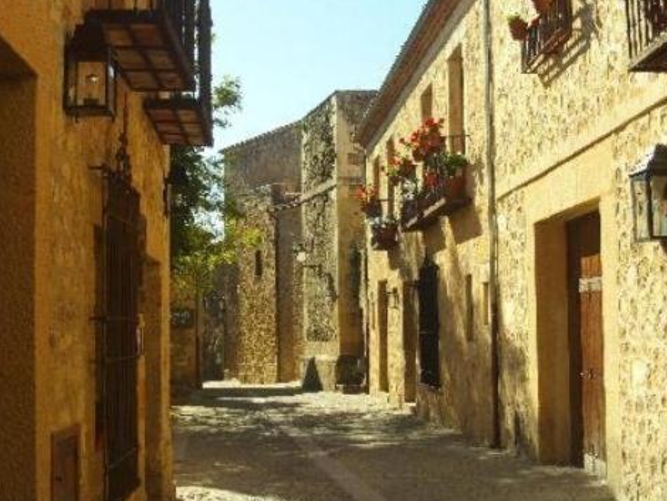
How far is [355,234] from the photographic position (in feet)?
79.5

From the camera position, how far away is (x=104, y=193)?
4904 mm

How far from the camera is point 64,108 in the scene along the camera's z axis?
13.6 ft

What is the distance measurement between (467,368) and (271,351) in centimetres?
1811

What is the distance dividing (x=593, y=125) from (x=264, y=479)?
13.2 feet

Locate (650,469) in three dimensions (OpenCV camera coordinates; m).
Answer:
(1.95, 1.34, 6.73)

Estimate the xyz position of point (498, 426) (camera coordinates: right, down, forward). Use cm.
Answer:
(162, 173, 1073)

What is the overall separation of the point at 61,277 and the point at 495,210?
24.4 feet

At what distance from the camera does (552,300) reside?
9380 millimetres

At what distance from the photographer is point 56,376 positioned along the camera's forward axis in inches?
156

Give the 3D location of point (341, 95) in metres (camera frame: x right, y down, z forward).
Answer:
(0.17, -3.43, 24.13)

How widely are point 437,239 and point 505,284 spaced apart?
354cm

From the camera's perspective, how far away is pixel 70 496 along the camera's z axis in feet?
13.5

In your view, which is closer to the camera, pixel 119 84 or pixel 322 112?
pixel 119 84

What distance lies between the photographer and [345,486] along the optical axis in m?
8.71

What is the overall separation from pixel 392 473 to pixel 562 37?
393 centimetres

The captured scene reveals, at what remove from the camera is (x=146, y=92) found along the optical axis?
6.39m

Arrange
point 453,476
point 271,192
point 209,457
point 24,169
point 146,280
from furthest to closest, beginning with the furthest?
point 271,192 > point 209,457 > point 453,476 > point 146,280 > point 24,169

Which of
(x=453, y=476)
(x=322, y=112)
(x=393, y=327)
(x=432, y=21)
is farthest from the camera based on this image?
(x=322, y=112)

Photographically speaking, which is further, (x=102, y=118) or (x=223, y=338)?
(x=223, y=338)

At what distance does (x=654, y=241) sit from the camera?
6.61 metres

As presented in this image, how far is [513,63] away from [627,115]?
3.21 metres

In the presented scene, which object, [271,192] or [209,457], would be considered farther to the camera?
[271,192]
